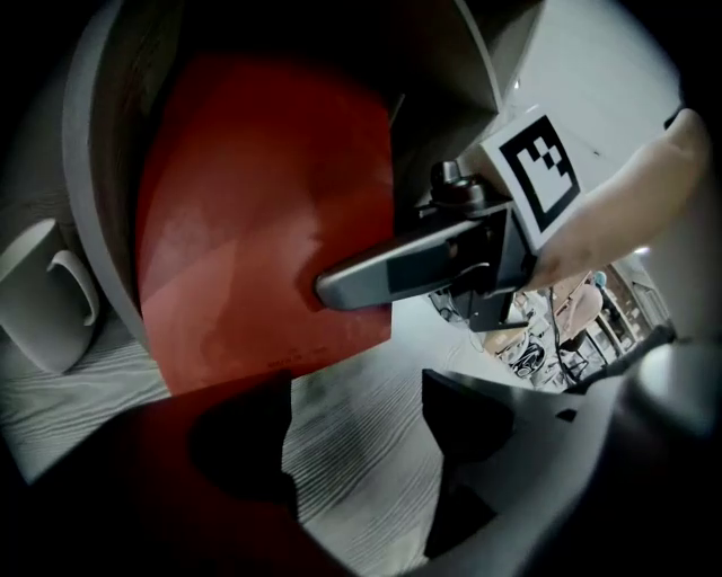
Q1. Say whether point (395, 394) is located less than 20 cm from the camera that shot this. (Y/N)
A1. Y.

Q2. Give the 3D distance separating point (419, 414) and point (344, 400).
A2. About 7.6 cm.

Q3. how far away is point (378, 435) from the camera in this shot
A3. That's 11.4 cm.

